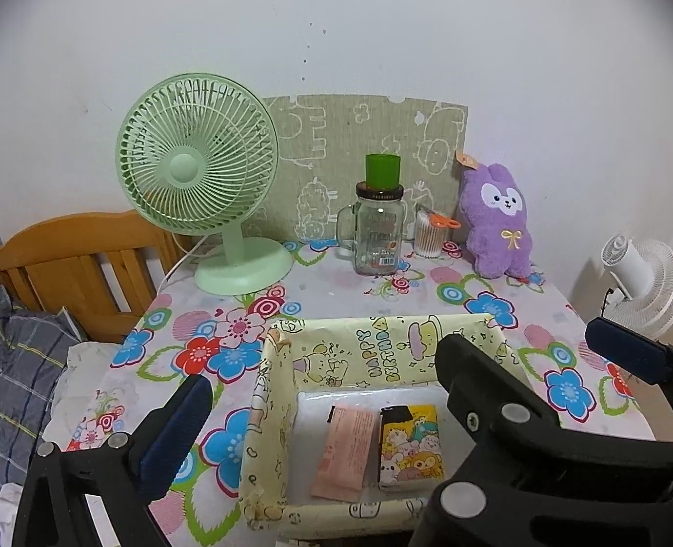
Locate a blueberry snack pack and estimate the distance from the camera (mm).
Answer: I can't spot any blueberry snack pack.
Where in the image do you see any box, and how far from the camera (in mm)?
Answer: x=278, y=365, 226 mm
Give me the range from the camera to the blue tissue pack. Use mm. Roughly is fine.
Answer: This image doesn't seem to have a blue tissue pack in it.
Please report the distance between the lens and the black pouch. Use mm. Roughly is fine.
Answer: I can't find the black pouch in this picture.
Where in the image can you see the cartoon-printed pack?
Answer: x=411, y=446
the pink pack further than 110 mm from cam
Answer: yes
